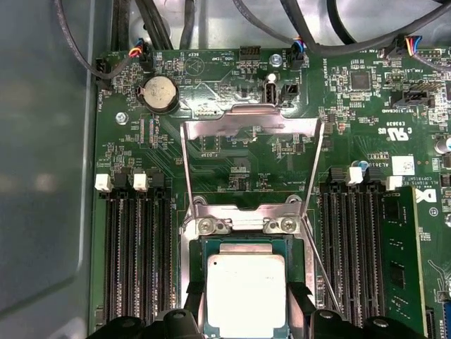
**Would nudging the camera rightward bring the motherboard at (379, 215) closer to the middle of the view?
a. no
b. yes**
b

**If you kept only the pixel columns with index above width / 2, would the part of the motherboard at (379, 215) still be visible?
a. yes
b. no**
a

